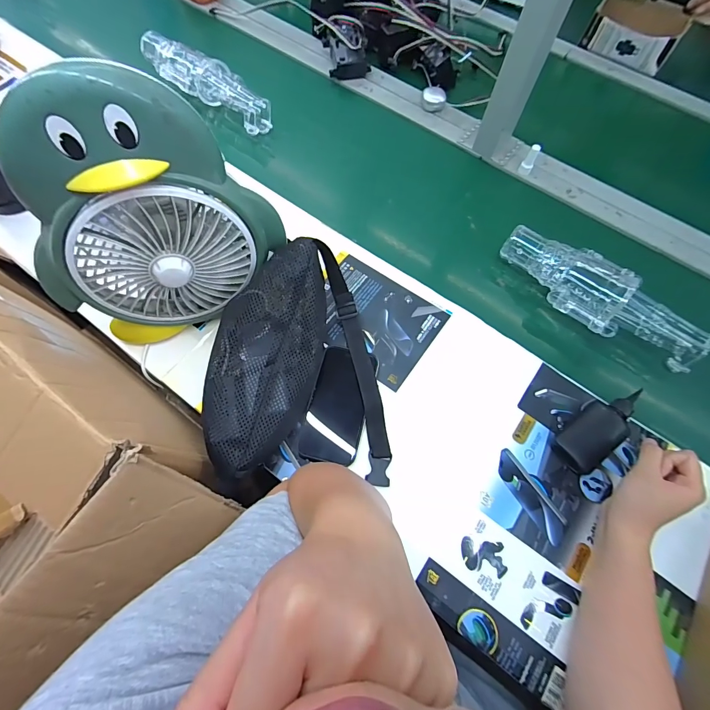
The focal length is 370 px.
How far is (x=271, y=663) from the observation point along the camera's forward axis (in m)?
0.112

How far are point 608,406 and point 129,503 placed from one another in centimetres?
52.5

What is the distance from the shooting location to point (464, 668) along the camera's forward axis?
0.491 m

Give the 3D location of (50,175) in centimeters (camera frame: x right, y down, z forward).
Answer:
(-25.3, -14.9, 30.8)

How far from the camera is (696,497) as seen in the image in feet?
1.226

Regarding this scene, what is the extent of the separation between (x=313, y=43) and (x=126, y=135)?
2.210 feet

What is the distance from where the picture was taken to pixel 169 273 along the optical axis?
15.68 inches

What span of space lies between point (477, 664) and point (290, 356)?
0.482 meters

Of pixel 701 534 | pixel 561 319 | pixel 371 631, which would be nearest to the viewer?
pixel 371 631

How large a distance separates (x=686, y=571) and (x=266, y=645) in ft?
1.812

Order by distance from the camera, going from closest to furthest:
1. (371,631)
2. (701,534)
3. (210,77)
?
(371,631)
(701,534)
(210,77)

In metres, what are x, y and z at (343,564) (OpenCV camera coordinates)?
(-0.005, 0.082, 0.145)

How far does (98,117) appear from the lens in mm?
289

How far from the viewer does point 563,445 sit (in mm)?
461

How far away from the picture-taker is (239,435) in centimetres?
39.5

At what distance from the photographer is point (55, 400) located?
0.280 meters

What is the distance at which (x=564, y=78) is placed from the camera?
2.999 ft

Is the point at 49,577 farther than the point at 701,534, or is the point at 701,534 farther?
the point at 701,534

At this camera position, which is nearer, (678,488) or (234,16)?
(678,488)

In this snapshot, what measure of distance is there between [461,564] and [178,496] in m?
0.312

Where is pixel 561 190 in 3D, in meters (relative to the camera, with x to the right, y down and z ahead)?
(0.367, -0.292, 0.655)

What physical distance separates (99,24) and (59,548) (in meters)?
1.480

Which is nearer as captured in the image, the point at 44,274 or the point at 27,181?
the point at 27,181
